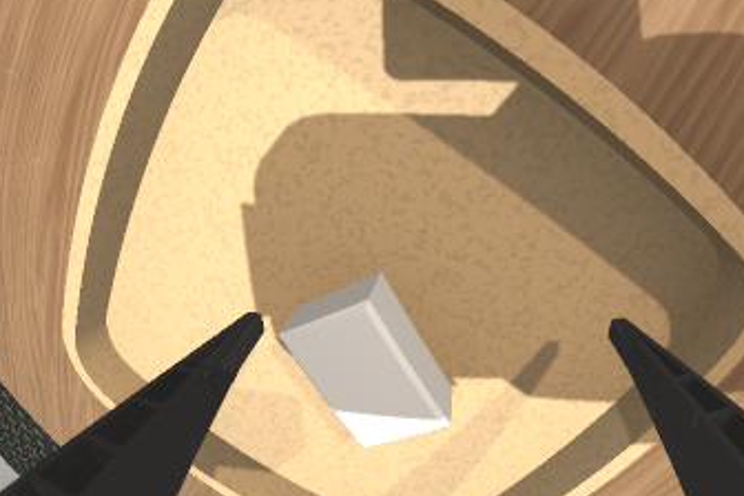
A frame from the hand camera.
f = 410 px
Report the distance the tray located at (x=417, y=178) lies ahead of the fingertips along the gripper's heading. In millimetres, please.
Something like 20 mm.

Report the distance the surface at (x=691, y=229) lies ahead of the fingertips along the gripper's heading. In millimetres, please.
Something like 15 mm.

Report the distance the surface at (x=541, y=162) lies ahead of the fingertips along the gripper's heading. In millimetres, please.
Something like 18 mm.

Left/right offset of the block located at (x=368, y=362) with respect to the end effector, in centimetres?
Close to 1.6 cm left.

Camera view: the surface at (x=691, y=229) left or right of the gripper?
Right, that's it.

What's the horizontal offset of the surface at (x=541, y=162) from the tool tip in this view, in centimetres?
It comes to 2.6 cm right.

